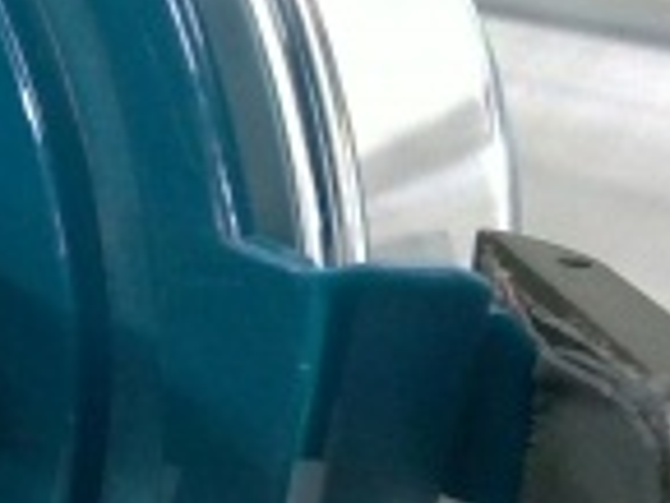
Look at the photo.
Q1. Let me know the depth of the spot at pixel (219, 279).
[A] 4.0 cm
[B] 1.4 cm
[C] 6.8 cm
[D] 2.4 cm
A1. C

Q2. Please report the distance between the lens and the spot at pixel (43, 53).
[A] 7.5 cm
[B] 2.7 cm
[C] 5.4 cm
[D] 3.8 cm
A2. A

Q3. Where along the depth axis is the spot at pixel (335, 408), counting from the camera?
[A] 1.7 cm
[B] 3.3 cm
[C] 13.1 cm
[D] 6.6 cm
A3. D

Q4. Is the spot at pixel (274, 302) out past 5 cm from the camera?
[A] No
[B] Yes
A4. B

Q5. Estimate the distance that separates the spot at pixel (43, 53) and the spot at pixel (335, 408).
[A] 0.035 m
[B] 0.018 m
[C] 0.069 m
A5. A

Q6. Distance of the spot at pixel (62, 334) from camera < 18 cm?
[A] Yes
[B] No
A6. A

